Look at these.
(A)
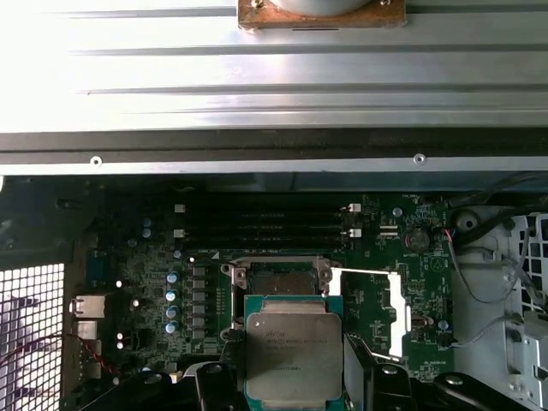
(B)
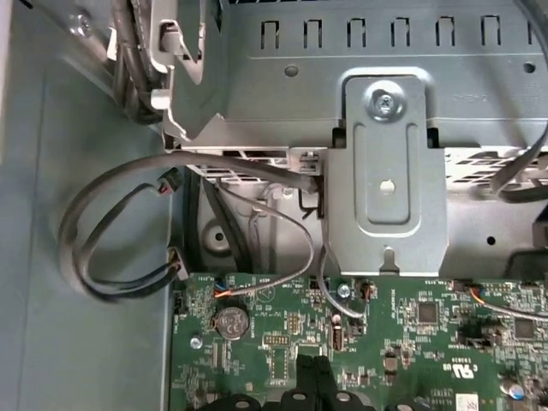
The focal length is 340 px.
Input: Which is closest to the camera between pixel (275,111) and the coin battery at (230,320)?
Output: pixel (275,111)
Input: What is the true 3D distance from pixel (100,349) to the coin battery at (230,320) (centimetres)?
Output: 8.4 cm
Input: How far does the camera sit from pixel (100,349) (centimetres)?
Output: 14.2 cm
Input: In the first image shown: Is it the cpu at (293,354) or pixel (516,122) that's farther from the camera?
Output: pixel (516,122)
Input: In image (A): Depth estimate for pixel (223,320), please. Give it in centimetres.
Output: 28.4 cm
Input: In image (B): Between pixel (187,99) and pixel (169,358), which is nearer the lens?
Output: pixel (187,99)
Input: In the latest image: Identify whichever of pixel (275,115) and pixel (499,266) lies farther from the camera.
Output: pixel (499,266)
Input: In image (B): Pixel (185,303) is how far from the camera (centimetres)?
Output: 21.8 cm
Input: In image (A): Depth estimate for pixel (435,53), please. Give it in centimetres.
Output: 31.9 cm
